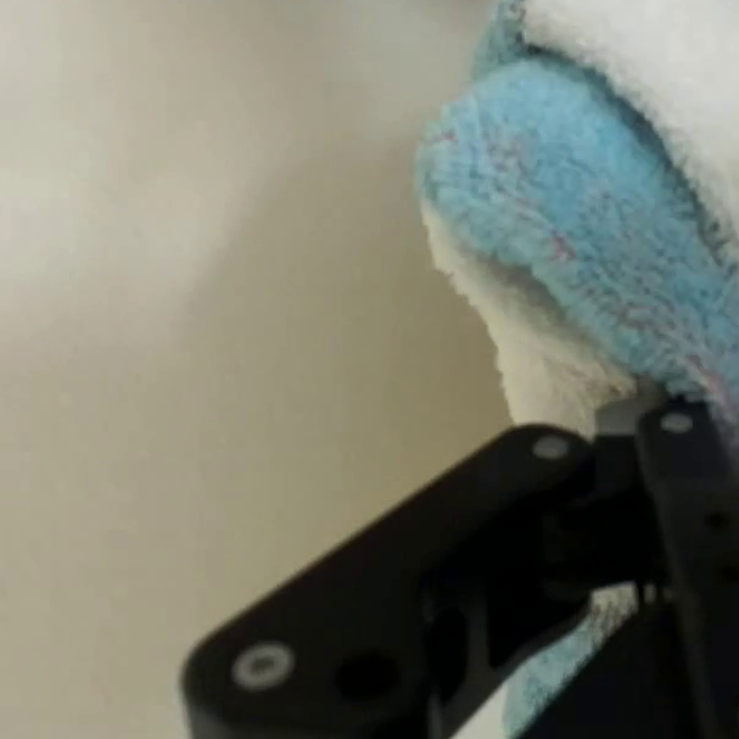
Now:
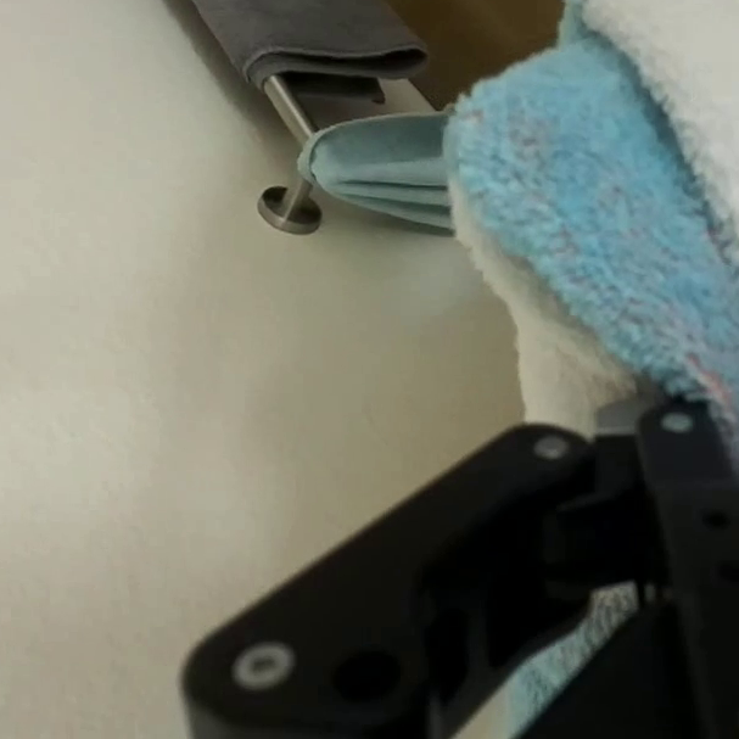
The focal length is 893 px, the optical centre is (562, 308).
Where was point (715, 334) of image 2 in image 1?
moved
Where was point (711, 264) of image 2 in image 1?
moved
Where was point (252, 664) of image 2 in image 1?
on the gripper
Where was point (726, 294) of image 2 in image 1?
moved
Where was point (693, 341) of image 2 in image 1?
moved
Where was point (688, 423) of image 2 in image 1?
on the gripper
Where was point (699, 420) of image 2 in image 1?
on the gripper
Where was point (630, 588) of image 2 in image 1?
on the gripper
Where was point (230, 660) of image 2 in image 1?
on the gripper
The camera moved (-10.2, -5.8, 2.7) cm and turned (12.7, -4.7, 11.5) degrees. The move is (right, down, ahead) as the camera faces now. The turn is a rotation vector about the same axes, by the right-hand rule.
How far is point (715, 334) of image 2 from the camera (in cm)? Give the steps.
Match in image 1: it moved, so can't triangulate
Depth by eye ~ 13.9 cm
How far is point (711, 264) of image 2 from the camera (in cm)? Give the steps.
Match in image 1: it moved, so can't triangulate
Depth by eye ~ 14.1 cm
